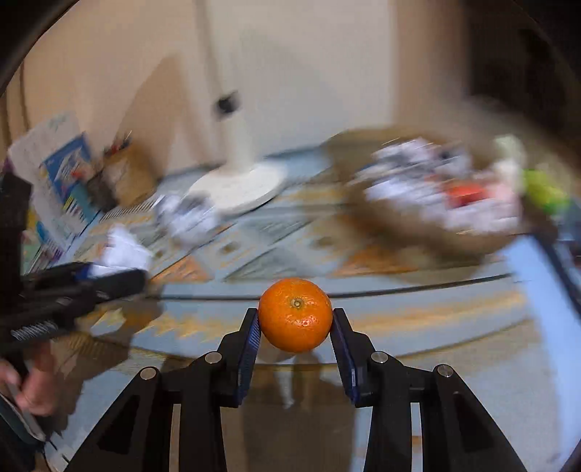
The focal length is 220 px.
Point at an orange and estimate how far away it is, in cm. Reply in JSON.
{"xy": [295, 314], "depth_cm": 10.0}
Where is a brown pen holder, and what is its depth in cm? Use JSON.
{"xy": [127, 174], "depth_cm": 33.1}
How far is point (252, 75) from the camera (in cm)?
29.2
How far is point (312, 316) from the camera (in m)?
0.101
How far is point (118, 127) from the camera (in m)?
0.323
